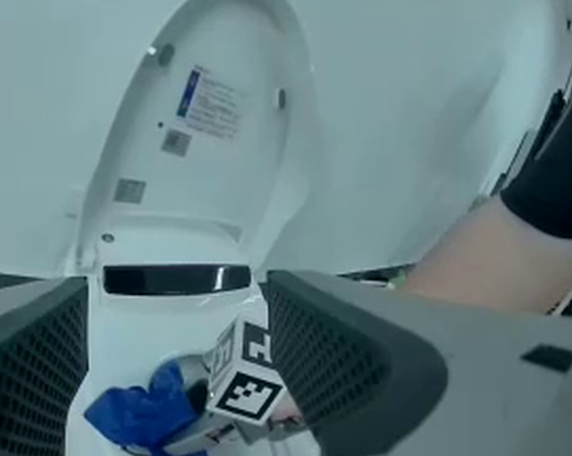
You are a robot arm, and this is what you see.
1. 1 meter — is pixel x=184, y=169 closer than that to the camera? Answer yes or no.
Yes.
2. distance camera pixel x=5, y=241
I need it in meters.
0.579
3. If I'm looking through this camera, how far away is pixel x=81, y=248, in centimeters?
44.6
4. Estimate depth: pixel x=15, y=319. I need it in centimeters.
6.8
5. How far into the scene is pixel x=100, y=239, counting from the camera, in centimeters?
47.4
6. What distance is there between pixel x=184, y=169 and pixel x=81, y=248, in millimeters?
219
